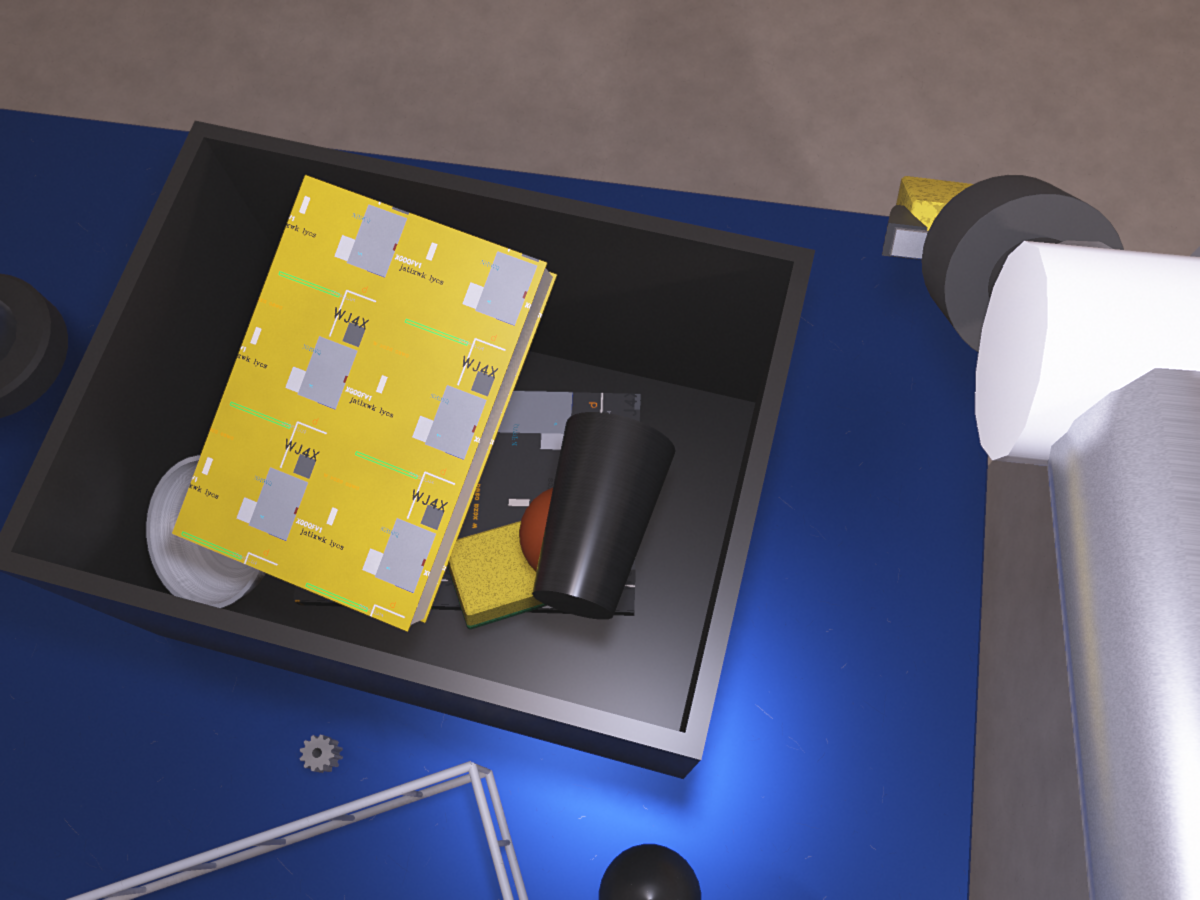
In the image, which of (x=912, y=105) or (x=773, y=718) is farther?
(x=912, y=105)

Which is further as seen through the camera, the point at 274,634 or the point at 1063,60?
the point at 1063,60

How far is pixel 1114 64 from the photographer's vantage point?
182.7cm

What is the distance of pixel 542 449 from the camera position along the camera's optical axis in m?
0.795

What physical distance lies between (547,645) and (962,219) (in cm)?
42.1

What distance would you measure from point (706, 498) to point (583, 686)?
16.8cm

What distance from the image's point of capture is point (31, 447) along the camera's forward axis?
83.0 centimetres

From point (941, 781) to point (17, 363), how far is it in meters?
0.761

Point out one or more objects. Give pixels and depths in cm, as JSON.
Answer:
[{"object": "cup", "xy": [599, 511], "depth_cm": 61.2}, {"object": "book", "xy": [364, 403], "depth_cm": 58.9}]

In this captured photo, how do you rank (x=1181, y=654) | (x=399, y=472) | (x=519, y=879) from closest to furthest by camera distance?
(x=1181, y=654) → (x=399, y=472) → (x=519, y=879)

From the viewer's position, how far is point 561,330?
31.03 inches

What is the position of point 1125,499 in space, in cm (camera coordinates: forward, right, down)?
(31.9, 16.1, 1.5)

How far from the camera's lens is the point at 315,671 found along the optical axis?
68.0 centimetres

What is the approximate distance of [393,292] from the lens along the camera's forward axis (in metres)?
0.589

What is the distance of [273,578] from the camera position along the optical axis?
783 mm

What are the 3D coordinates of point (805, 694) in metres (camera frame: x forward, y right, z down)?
(0.744, 0.147, 0.175)

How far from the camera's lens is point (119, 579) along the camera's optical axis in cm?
68.4

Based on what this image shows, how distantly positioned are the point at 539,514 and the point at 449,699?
0.140m
